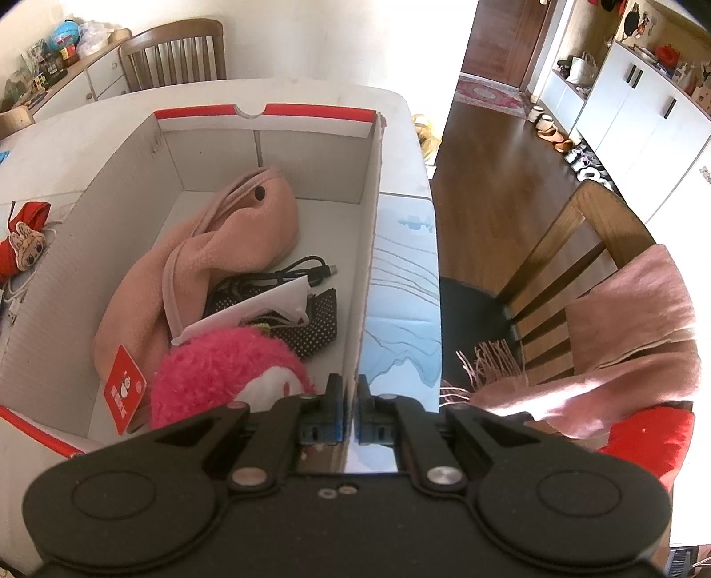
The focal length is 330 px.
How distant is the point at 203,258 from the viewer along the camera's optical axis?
0.695 ft

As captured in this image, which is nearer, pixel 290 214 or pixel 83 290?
pixel 83 290

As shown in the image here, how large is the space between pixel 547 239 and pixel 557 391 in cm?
26.8

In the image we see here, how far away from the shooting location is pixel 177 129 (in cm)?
24.7

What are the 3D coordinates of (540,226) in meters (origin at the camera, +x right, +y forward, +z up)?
(0.916, 1.382, 0.382)

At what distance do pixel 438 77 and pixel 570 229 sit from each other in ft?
2.939

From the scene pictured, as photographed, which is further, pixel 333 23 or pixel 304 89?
pixel 333 23

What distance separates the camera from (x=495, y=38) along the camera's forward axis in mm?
1827

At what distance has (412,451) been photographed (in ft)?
0.218

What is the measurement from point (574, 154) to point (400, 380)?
7.496ft

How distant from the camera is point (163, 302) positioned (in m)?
0.204

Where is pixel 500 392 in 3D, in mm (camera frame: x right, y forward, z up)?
(261, 521, -149)

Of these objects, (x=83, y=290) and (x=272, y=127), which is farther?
(x=272, y=127)

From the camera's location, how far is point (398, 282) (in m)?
0.284

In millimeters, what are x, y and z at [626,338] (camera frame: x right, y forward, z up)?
(364, 324, -42)

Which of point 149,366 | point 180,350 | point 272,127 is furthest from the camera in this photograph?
point 272,127

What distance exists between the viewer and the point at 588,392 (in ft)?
1.178

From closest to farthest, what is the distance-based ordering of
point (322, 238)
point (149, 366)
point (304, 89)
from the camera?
point (149, 366) → point (322, 238) → point (304, 89)

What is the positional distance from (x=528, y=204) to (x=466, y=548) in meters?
1.756

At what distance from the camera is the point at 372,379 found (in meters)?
0.241

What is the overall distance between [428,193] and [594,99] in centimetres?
220.6

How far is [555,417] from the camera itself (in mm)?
424

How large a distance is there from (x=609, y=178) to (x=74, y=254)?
2.341 meters
